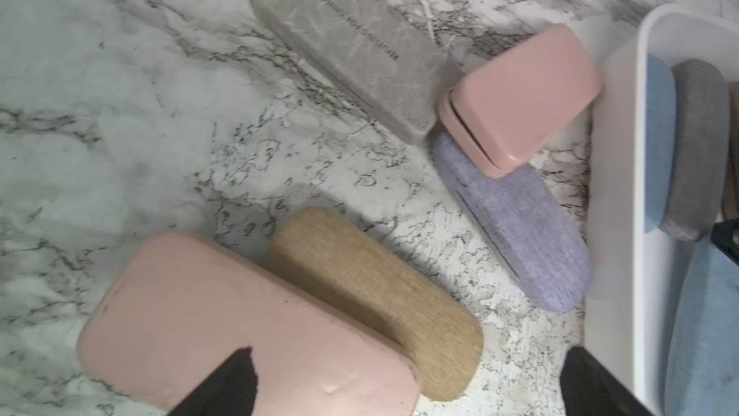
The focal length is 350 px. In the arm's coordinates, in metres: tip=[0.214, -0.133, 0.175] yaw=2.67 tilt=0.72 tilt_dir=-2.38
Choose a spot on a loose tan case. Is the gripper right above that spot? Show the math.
Loose tan case: at (378, 298)
Spot straight below the gripper: (342, 296)
Offset right in the image ~ 0.021 m
Offset up in the image ~ -0.002 m
Image right, in the arm's axes = (cos(yaw), sin(yaw)) = (cos(2.67), sin(2.67)) = (-0.891, 0.454)
Image up, in the arm's axes = (-sin(yaw), cos(yaw)) = (-0.454, -0.891)
Move = offset right * image right + offset up * image up = 0.021 * (-0.891, 0.454) + (-0.002) * (-0.454, -0.891) = (-0.018, 0.011) m
Target = tip + move = (0.214, -0.133) + (-0.018, 0.011) = (0.196, -0.122) m
Distance to move = sqrt((-0.018)**2 + 0.011**2) = 0.021 m
Lined up (within 0.02 m)? 0.021 >= 0.02, so no
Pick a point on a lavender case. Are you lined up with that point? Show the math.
Lavender case: at (514, 227)
Spot straight below the gripper: (342, 296)
Offset right in the image ~ 0.119 m
Offset up in the image ~ 0.040 m
Image right, in the arm's axes = (cos(yaw), sin(yaw)) = (cos(2.67), sin(2.67)) = (-0.891, 0.454)
Image up, in the arm's axes = (-sin(yaw), cos(yaw)) = (-0.454, -0.891)
Move = offset right * image right + offset up * image up = 0.119 * (-0.891, 0.454) + 0.040 * (-0.454, -0.891) = (-0.124, 0.018) m
Target = tip + move = (0.214, -0.133) + (-0.124, 0.018) = (0.090, -0.115) m
Distance to move = sqrt((-0.124)**2 + 0.018**2) = 0.125 m
Lined up (within 0.02 m)? 0.125 >= 0.02, so no
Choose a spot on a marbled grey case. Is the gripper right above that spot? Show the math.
Marbled grey case: at (350, 36)
Spot straight below the gripper: (342, 296)
Offset right in the image ~ 0.000 m
Offset up in the image ~ 0.165 m
Image right, in the arm's axes = (cos(yaw), sin(yaw)) = (cos(2.67), sin(2.67)) = (-0.891, 0.454)
Image up, in the arm's axes = (-sin(yaw), cos(yaw)) = (-0.454, -0.891)
Move = offset right * image right + offset up * image up = 0.000 * (-0.891, 0.454) + 0.165 * (-0.454, -0.891) = (-0.075, -0.147) m
Target = tip + move = (0.214, -0.133) + (-0.075, -0.147) = (0.139, -0.280) m
Distance to move = sqrt((-0.075)**2 + (-0.147)**2) = 0.165 m
Lined up (within 0.02 m)? 0.165 >= 0.02, so no
